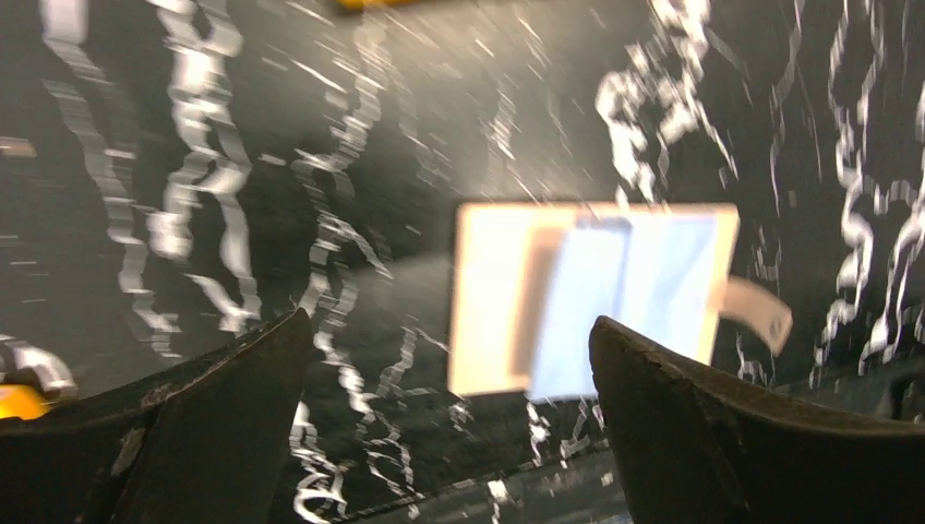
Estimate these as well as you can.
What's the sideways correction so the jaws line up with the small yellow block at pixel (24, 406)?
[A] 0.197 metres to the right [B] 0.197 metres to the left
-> B
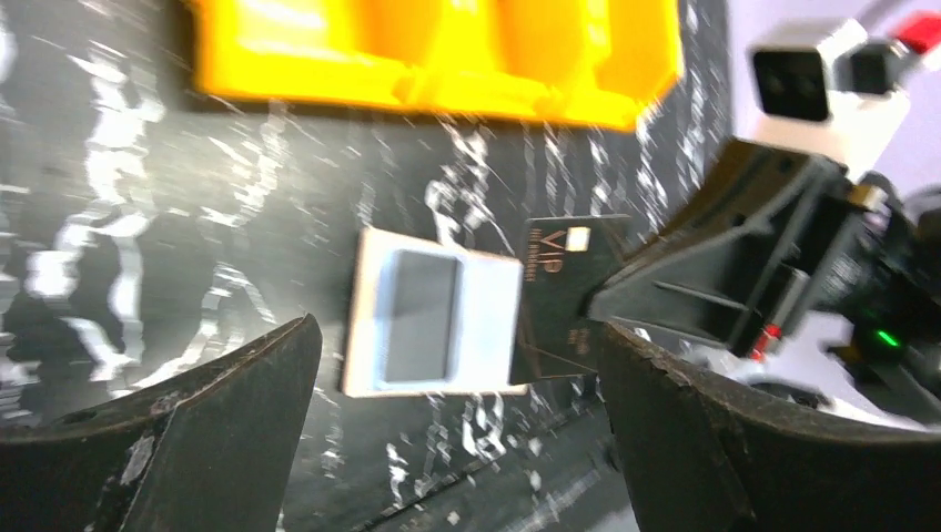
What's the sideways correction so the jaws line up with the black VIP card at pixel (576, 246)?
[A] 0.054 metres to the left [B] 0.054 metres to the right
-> B
